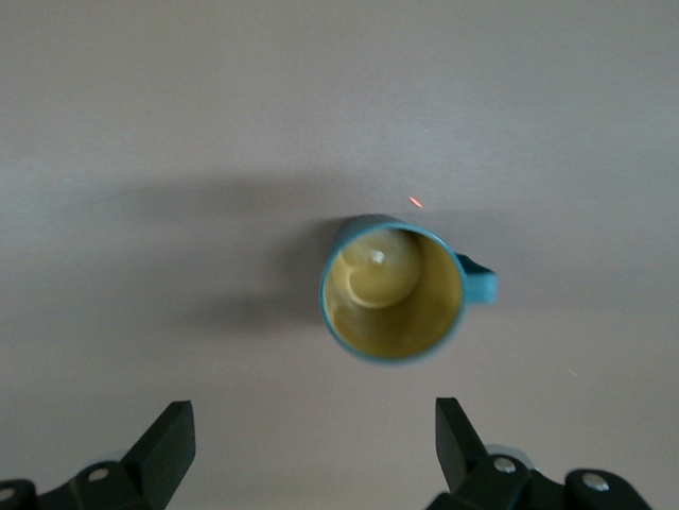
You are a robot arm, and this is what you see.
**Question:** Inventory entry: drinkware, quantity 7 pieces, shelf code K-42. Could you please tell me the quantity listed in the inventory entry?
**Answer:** 7 pieces

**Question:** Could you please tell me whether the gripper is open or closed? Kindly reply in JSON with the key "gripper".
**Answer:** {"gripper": "open"}

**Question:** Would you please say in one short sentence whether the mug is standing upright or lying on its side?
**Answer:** The mug is standing upright.

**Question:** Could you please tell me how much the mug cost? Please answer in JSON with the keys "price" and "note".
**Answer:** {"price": null, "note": "The price can't be told from the photo."}

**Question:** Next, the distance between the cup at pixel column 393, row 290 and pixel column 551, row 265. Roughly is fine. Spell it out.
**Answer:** thirteen centimetres

